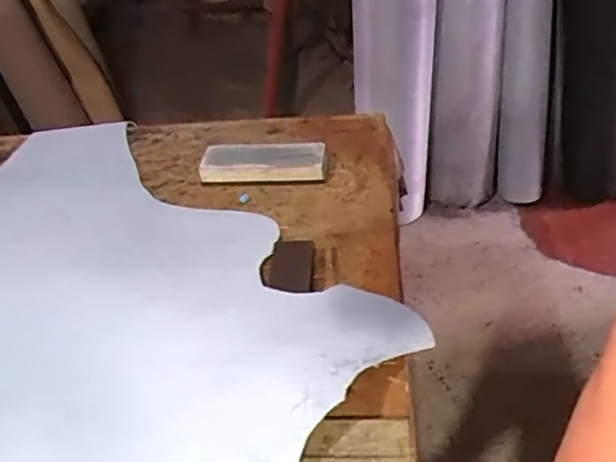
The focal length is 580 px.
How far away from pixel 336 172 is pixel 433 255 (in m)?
1.076

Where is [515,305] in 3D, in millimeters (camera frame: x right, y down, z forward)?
(598, 216, 1666)

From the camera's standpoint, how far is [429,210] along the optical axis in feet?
6.423

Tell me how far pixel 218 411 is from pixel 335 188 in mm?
389

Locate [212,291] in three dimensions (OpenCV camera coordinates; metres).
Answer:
(-0.110, 0.069, 0.666)

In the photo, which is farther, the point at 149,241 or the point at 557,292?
the point at 557,292

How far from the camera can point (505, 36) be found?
1741 mm

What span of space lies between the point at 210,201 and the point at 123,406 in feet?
1.170

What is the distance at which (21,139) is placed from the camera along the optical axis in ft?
3.388

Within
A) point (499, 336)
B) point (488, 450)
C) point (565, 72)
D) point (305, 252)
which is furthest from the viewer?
point (565, 72)

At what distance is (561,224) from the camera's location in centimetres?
186.0

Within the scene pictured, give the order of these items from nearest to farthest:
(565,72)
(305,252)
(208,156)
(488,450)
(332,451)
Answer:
(332,451)
(305,252)
(208,156)
(488,450)
(565,72)

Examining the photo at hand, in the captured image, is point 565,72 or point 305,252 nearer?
point 305,252

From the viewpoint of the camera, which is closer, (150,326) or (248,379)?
(248,379)

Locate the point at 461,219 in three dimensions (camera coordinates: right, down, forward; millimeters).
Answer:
(517, -38, 1947)

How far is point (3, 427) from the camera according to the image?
54.9 cm

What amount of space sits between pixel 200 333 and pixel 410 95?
133.0 centimetres

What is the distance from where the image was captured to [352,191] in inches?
31.89

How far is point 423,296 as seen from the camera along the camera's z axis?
1.730m

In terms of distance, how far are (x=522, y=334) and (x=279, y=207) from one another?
1068 millimetres

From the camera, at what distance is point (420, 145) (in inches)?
73.13

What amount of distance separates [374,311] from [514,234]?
1.395m

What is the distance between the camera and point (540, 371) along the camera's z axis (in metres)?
1.509
